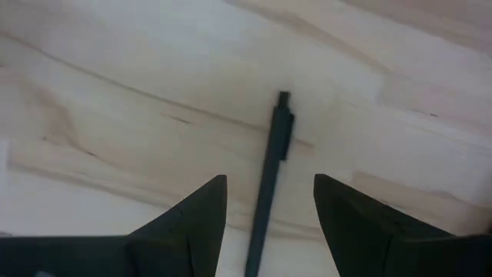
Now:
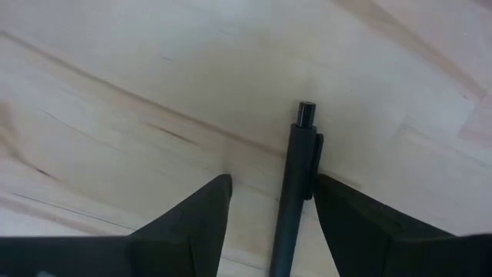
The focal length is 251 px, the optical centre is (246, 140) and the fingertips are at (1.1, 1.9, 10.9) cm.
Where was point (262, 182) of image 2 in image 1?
[246, 150]
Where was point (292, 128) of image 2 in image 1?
[274, 109]
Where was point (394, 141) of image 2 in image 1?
[335, 110]
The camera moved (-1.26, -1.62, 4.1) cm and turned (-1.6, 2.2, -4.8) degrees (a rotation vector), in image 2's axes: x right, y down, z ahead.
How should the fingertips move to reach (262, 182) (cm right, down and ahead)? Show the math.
In image 1: (246, 150)
Lens distortion: small
Without the rotation = (246, 150) rotated by (1.6, -2.2, 4.8) degrees = (236, 143)
Shift in y = 143 - 182 = -39 px
Pixels from centre = 143 - 140 = 3 px
Depth = (focal length * move down - pixels from centre * move ahead) / shift = (251 * (-1.62) - 3 * 4.1) / (-39) = (-406.62 - 12.3) / (-39) = -418.92 / (-39) = 10.7 cm
Right of the camera = (x - centre x) * depth / focal length = (262 - 246) * 10.7 / 251 = 0.7 cm
Down from the camera = (y - centre y) * depth / focal length = (182 - 140) * 10.7 / 251 = 1.8 cm
Offset = (right, down, depth) - fingertips = (0.7, 1.8, 10.7) - (1.1, 1.9, 10.9) = (-0.4, -0.1, -0.2) cm
Between the fingers? yes
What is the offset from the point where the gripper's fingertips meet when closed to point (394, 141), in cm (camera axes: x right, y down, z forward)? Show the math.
In image 1: (335, 110)
Lens distortion: small
Without the rotation = (335, 110) rotated by (1.6, -2.2, 4.8) degrees = (327, 110)
Shift in x = 327 - 394 = -67 px
Pixels from centre = 327 - 246 = 81 px
Depth = (focal length * move right - pixels from centre * move ahead) / shift = (251 * (-1.26) - 81 * 4.1) / (-67) = (-316.26 - 332.1) / (-67) = -648.36 / (-67) = 9.7 cm
Right of the camera = (x - centre x) * depth / focal length = (394 - 246) * 9.7 / 251 = 5.7 cm
Down from the camera = (y - centre y) * depth / focal length = (141 - 140) * 9.7 / 251 = 0.0 cm
Offset = (right, down, depth) - fingertips = (5.7, 0.0, 9.7) - (1.1, 1.9, 10.9) = (4.6, -1.9, -1.2) cm
Between the fingers? no
